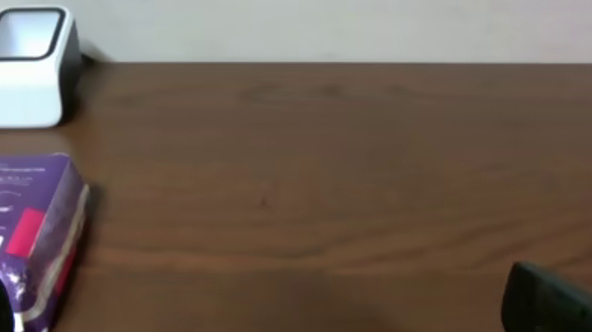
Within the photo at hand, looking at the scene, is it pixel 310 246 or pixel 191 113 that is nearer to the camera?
pixel 310 246

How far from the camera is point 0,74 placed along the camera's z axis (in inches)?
16.12

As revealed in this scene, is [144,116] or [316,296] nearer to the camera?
[316,296]

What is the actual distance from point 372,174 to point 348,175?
0.021 meters

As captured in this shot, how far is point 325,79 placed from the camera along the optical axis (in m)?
0.563

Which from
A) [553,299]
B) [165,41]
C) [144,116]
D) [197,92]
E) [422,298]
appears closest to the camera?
[553,299]

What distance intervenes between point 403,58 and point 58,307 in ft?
1.536

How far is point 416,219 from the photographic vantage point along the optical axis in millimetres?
375

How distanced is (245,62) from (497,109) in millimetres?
284

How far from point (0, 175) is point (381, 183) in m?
0.280

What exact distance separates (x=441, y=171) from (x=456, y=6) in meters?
0.241

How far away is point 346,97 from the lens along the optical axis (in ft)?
1.738

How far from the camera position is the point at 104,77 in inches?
21.37

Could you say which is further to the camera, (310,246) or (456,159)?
(456,159)

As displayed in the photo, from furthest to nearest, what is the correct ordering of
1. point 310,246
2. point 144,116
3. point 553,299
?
point 144,116 > point 310,246 > point 553,299

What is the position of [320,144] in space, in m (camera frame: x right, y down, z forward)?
(0.022, -0.020, 0.451)

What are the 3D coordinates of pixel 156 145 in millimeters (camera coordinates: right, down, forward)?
(-127, -18, 434)

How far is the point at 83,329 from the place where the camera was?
27.7cm

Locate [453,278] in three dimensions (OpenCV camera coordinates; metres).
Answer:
(0.100, 0.072, 0.330)

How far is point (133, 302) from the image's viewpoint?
29.5 cm

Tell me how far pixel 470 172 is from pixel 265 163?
6.80 inches

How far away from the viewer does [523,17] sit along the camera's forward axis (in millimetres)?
582

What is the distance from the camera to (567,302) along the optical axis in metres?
0.081
